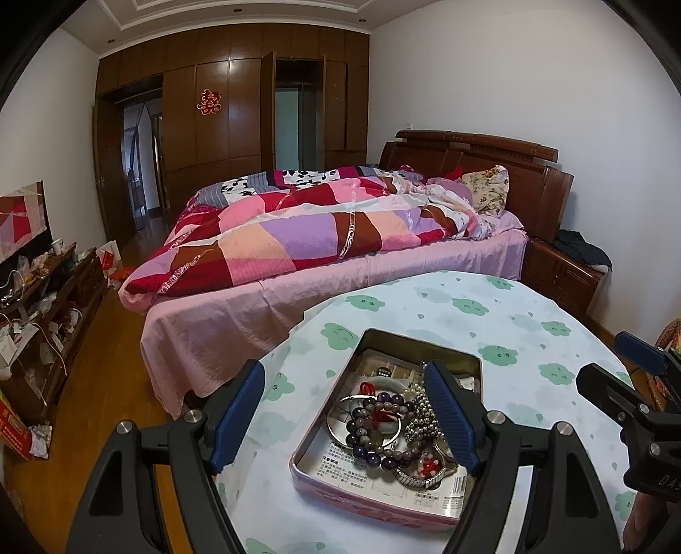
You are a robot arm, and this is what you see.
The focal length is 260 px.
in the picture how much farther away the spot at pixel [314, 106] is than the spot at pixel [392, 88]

1.3 ft

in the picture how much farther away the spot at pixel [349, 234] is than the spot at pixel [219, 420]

2.8 ft

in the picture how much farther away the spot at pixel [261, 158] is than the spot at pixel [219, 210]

5.1 ft

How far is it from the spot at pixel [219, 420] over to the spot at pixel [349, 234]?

2.9 ft

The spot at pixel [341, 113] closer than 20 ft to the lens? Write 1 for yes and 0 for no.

1

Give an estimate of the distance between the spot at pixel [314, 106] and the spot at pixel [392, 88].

3.4 ft

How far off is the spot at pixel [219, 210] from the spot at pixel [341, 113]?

8.3 ft

